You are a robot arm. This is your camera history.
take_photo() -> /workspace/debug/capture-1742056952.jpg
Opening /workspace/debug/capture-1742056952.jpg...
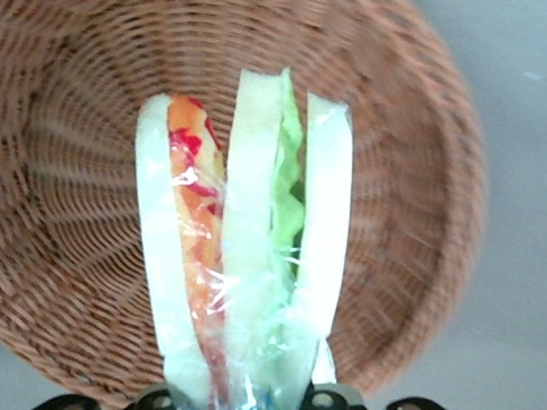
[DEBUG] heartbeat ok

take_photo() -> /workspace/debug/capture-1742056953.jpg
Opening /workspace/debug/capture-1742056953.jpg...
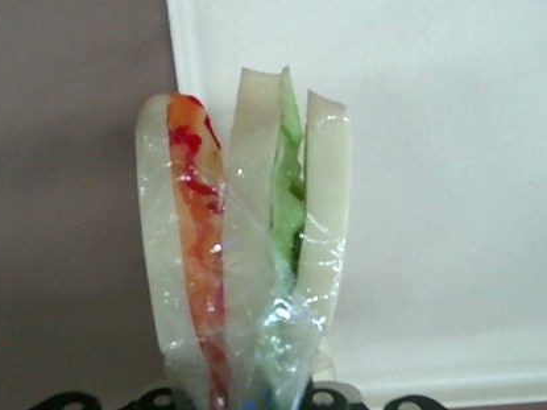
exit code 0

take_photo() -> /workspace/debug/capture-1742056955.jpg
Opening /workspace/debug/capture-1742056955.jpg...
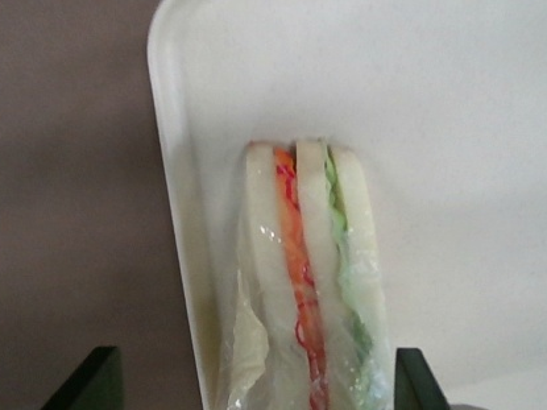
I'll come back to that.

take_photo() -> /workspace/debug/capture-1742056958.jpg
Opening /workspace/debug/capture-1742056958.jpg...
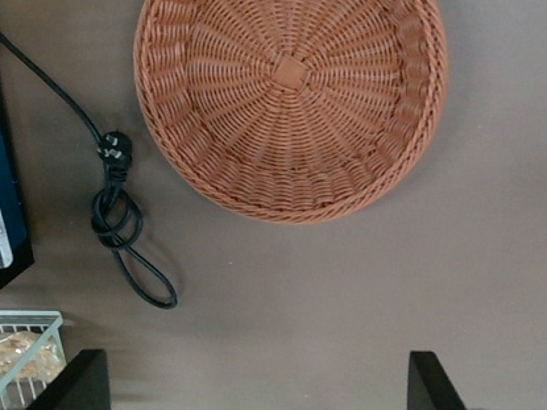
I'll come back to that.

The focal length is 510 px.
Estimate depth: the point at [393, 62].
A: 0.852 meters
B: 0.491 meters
B

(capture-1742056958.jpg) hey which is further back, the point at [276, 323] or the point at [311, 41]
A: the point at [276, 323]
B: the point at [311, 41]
A

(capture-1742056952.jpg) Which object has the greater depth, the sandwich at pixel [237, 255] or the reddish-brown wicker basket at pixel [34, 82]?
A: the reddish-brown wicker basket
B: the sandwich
A

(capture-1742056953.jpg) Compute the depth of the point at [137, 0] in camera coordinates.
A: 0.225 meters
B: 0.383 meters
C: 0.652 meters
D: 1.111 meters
A

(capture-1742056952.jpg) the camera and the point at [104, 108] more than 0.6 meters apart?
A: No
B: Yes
A

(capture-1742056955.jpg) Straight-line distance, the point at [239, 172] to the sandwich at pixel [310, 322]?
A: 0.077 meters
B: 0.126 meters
A

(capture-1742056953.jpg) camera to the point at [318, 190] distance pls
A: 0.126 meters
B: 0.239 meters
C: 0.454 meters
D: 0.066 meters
A

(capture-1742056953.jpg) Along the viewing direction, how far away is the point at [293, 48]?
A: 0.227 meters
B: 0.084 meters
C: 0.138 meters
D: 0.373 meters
A

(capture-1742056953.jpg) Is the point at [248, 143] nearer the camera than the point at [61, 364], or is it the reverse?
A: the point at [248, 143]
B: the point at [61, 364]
A

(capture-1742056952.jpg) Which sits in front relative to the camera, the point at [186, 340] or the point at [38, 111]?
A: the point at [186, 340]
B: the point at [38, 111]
A

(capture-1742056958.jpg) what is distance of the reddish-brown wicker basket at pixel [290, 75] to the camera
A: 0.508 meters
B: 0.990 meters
A

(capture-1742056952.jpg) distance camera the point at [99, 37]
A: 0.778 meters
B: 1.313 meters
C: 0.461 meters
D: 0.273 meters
D

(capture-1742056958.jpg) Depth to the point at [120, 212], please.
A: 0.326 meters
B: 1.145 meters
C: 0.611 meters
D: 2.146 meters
C

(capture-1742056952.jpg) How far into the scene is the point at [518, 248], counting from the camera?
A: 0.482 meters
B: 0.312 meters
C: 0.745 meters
B

